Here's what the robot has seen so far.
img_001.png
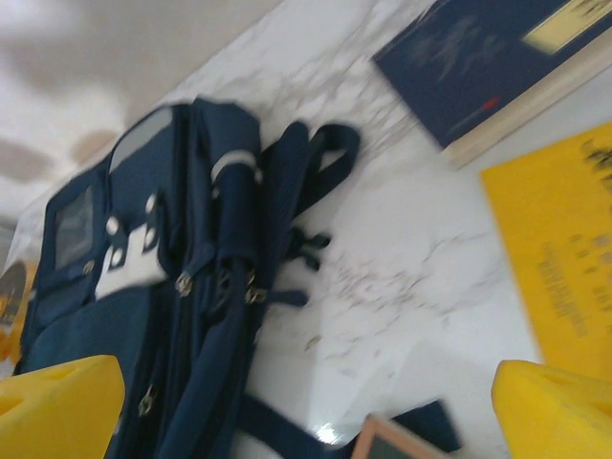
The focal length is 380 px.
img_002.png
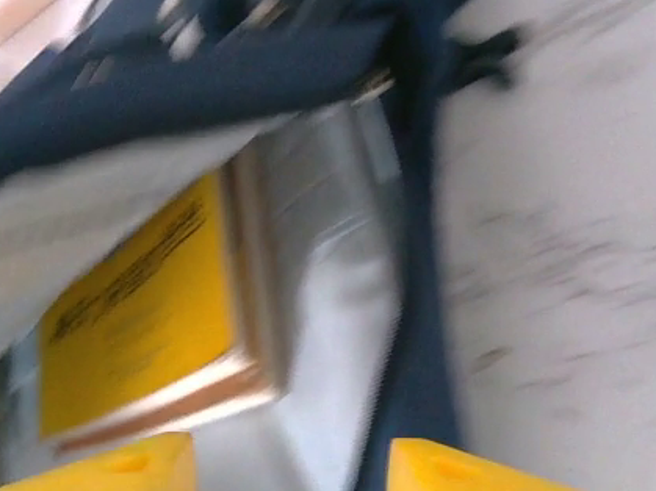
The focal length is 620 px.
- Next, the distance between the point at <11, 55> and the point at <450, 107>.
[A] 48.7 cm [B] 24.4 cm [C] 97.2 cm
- [A] 48.7 cm
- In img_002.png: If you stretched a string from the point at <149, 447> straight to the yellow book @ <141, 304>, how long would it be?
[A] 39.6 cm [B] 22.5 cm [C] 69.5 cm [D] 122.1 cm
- [B] 22.5 cm
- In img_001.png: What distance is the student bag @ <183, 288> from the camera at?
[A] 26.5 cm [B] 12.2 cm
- [A] 26.5 cm
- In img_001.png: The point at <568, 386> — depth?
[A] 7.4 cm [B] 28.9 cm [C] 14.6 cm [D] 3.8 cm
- [A] 7.4 cm
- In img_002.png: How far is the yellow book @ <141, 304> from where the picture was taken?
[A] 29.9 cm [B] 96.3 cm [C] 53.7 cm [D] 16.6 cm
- [A] 29.9 cm
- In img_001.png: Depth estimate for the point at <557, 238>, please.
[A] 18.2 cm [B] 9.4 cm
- [A] 18.2 cm
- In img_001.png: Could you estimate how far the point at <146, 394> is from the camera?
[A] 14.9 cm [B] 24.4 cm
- [B] 24.4 cm
